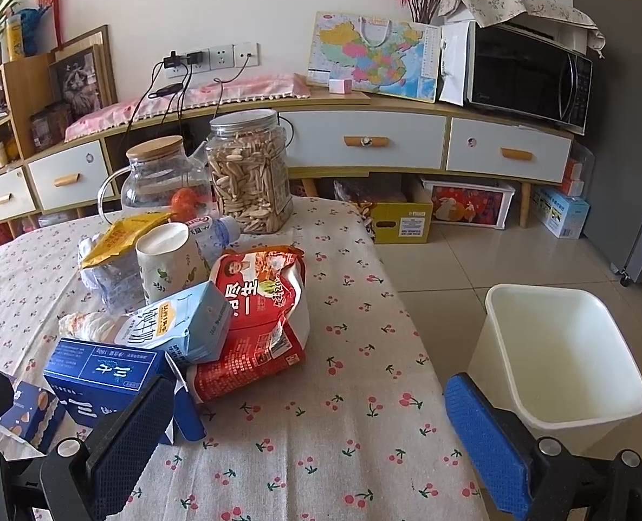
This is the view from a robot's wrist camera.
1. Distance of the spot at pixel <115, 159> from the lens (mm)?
888
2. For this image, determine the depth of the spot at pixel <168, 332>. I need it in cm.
22.2
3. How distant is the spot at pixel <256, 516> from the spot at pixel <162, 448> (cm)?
8.7
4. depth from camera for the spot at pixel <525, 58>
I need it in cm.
68.3
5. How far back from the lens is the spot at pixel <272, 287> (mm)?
276
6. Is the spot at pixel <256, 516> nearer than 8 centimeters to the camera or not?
Nope
